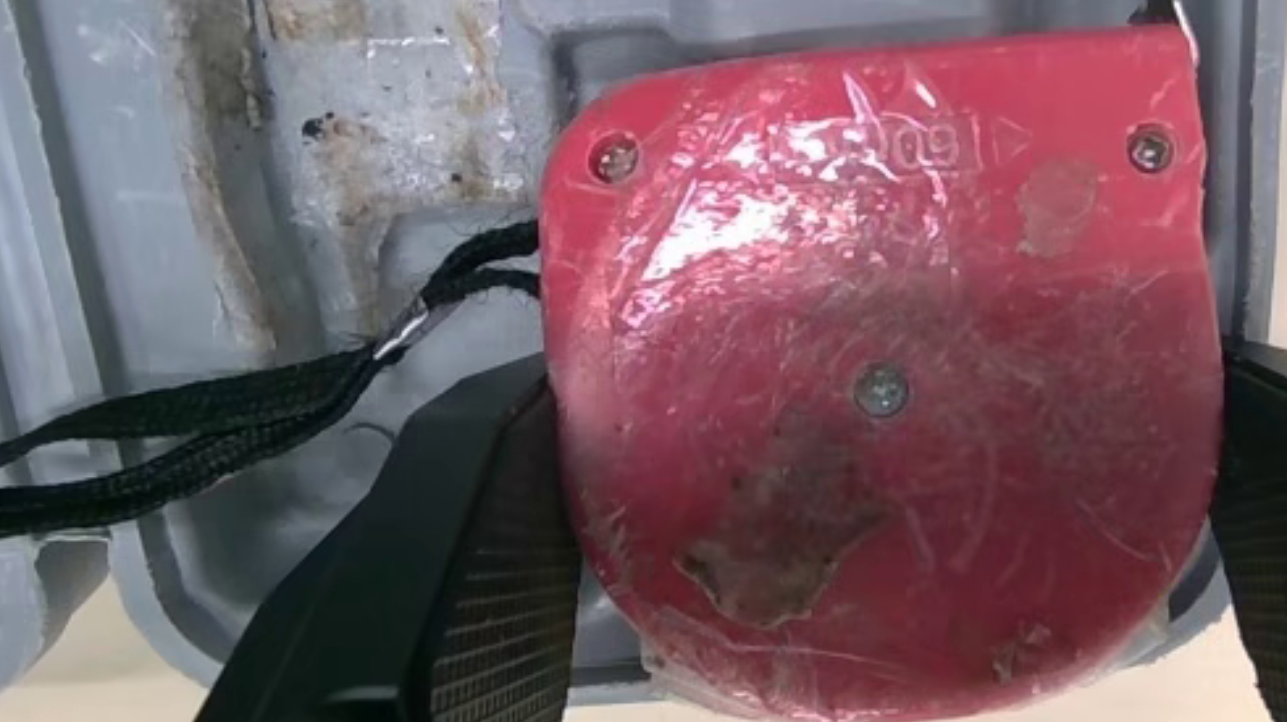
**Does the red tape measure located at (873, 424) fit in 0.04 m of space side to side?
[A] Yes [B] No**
B

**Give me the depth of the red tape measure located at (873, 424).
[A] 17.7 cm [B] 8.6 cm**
B

